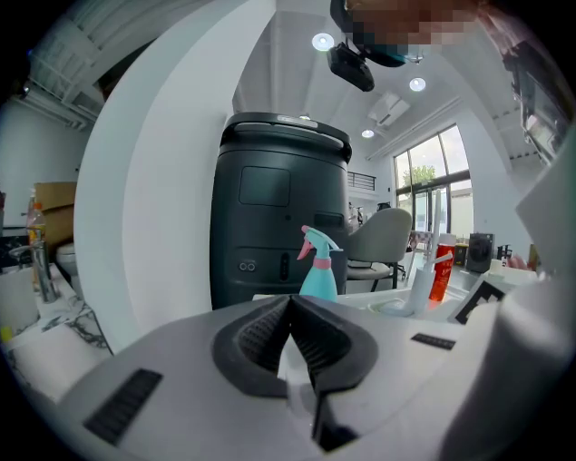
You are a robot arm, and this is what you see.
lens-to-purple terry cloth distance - purple terry cloth not visible
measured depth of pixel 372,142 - 5084 millimeters
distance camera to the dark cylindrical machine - 401 millimeters
